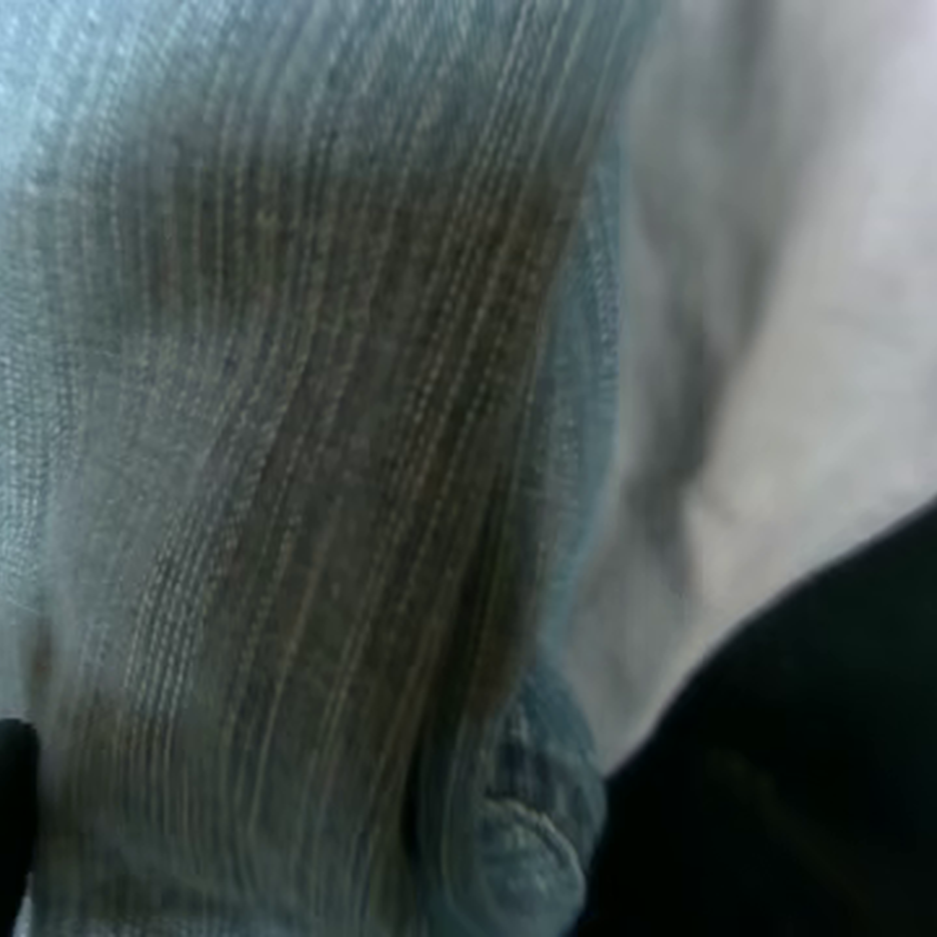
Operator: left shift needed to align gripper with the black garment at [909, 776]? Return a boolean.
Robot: false
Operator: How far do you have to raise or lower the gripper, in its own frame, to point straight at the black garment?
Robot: down by 0.2 cm
